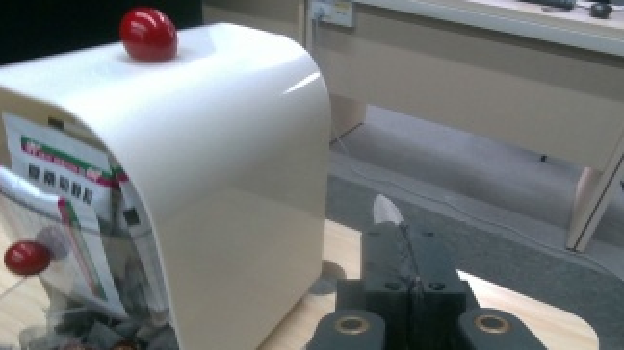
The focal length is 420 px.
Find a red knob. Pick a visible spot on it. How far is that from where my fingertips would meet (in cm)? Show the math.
Where the fingertips would meet: pixel (390, 251), depth ≈ 11.2 cm
Red knob: pixel (27, 258), depth ≈ 19.0 cm
Forward = object depth - fingertip depth = 19.0 - 11.2 = 7.8 cm
Right of the fingertips ≈ -16.0 cm
Down from the fingertips ≈ 0.8 cm
Straight-line distance = √(forward² + right² + down²) = √(7.8² + (-16.0)² + 0.8²) = 17.8 cm
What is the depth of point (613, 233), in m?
1.684
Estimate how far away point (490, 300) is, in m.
0.395
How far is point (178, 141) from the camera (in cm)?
17.8
